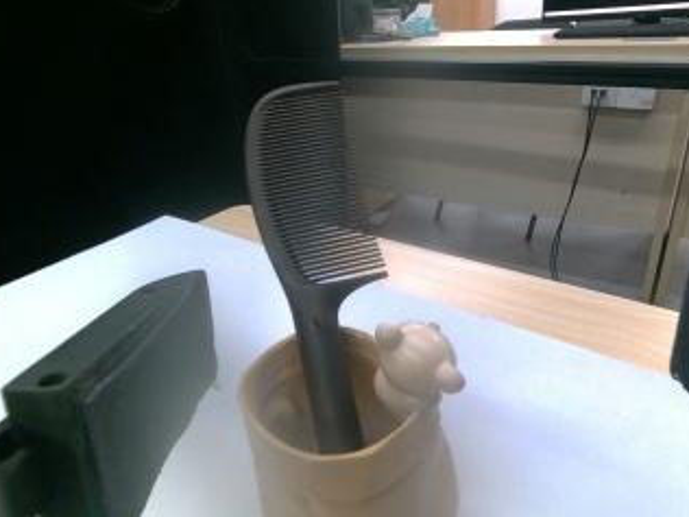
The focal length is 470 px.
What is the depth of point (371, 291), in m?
0.38
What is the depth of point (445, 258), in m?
0.46
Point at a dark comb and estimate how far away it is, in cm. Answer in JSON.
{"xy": [312, 199], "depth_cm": 21.8}
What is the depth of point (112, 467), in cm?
6.0
